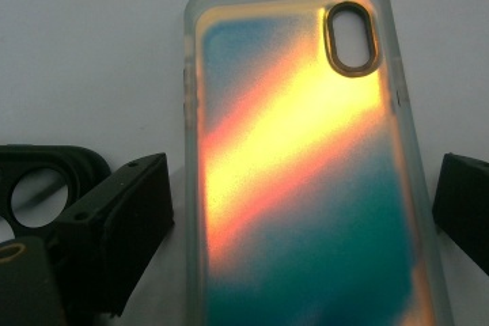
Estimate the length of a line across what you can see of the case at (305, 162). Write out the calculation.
Real size ≈ 8.1 cm
Edge pixels: (187, 163), (420, 162)
Size in pixels = sqrt((420 - 187)^2 + (163 - 162)^2) = 233 px
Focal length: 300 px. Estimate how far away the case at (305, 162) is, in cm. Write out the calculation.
Distance = focal length * real size / size in pixels = 300 * 8.1 / 233 = 10.4 cm
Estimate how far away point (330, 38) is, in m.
0.11
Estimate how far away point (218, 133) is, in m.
0.10
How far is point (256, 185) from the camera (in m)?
0.10
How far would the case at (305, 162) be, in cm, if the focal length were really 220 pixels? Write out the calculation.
Distance = focal length * real size / size in pixels = 220 * 8.1 / 233 = 7.6 cm
